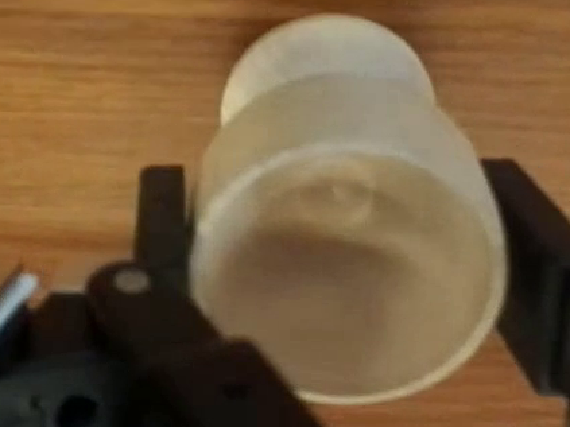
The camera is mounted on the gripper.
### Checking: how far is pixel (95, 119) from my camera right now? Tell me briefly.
Somewhere near 22.1 centimeters.

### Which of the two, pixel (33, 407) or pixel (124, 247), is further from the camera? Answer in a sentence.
Pixel (124, 247) is further away.

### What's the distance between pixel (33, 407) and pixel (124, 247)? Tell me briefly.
Close to 12.5 centimeters.

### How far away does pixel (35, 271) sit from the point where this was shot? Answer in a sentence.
It's roughly 24.3 centimeters from the lens.

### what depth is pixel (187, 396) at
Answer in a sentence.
It's about 9.5 centimeters away.

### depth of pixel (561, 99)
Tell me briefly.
About 21.1 centimeters from the camera.

